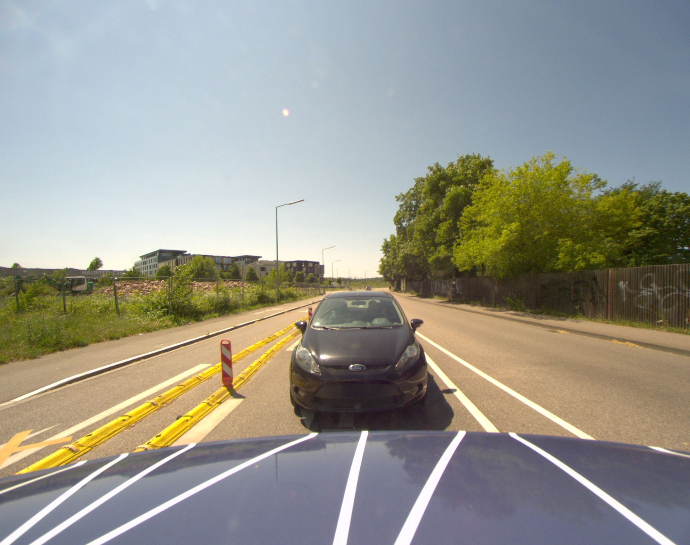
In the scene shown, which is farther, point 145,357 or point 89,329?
point 89,329

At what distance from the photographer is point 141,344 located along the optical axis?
875 cm

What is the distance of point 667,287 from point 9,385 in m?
16.2

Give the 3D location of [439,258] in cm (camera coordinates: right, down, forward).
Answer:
(848, -122, 2514)

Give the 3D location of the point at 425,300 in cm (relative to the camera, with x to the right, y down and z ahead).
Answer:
(805, 275, 2767)

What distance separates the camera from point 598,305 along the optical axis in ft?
34.9

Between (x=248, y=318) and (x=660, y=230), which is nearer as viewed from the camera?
(x=248, y=318)

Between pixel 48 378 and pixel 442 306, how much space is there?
20.0m

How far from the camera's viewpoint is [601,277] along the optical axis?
34.7 ft

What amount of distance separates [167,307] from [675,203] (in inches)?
2578

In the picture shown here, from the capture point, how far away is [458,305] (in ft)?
66.4

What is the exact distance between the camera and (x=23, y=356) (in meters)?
6.83

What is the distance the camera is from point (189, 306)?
13691 mm

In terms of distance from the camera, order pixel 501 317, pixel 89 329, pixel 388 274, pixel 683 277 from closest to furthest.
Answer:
pixel 683 277
pixel 89 329
pixel 501 317
pixel 388 274

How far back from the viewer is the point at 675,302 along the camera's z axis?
316 inches

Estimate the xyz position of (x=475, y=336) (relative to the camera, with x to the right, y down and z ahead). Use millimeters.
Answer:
(4298, 2107, 9041)

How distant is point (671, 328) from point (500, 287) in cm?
964

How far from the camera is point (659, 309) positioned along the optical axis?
8.42 meters

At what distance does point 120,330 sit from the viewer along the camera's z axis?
10.0 m

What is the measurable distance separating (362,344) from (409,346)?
61cm

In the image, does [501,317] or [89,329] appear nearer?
[89,329]

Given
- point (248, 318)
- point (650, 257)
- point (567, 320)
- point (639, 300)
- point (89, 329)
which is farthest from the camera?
point (650, 257)

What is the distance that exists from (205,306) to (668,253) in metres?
60.9
